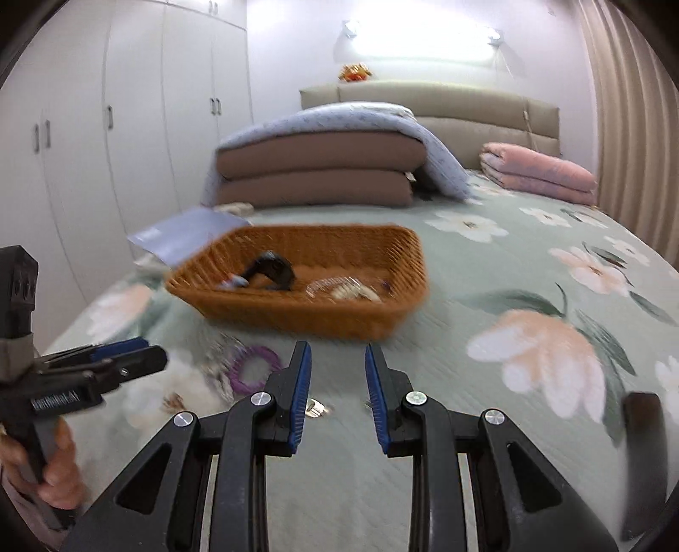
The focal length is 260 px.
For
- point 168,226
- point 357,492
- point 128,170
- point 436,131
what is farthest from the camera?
point 436,131

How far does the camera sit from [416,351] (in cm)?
23.8

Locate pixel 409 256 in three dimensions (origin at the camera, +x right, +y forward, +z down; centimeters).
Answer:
(7.9, 28.5, -3.0)

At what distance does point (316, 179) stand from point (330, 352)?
1.884 ft

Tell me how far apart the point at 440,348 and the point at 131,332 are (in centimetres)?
39.7

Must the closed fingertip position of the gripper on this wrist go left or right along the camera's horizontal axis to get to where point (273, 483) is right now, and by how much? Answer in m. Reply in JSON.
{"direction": "left", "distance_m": 0.046}

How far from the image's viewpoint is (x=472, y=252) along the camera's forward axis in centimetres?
41.2

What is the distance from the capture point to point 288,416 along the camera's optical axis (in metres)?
0.07

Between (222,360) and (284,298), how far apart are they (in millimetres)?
101

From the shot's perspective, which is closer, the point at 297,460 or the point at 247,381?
the point at 297,460

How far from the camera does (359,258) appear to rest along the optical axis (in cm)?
36.8

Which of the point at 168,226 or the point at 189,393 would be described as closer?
the point at 189,393

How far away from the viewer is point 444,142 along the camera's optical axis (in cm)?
141.1

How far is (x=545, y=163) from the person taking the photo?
2.819 ft

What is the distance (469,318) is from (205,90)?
195.5 centimetres

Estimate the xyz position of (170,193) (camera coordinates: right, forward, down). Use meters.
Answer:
(-0.963, 1.203, -0.511)

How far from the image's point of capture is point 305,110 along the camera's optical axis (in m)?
1.56

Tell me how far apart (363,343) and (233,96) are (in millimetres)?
2131

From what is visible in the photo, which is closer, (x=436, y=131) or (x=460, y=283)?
(x=460, y=283)

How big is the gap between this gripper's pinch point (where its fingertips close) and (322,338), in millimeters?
137

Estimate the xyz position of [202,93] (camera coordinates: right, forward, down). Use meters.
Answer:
(-0.905, 1.214, -1.260)

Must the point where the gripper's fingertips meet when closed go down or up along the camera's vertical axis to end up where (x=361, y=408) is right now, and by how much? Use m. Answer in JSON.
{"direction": "down", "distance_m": 0.063}

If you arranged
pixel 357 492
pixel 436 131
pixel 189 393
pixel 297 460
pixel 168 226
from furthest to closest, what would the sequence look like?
pixel 436 131 → pixel 168 226 → pixel 189 393 → pixel 297 460 → pixel 357 492

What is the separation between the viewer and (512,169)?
944 millimetres

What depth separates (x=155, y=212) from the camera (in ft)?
3.69

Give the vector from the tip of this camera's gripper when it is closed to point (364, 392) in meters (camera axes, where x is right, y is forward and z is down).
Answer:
(0.020, 0.074, 0.055)

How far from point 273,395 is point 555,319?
1.108ft
